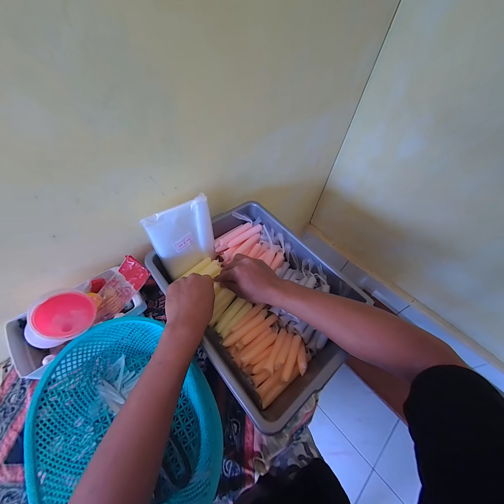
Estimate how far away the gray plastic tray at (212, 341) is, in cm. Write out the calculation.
Opposite edges: (213, 217), (326, 383)
Real size ≈ 43.1 cm
Size in pixels = √((326 - 213)² + (383 - 217)²) = 201 px
Focal length ≈ 220 px
Depth = focal length · real size / size in pixels = 220 · 43.1 / 201 = 47.2 cm
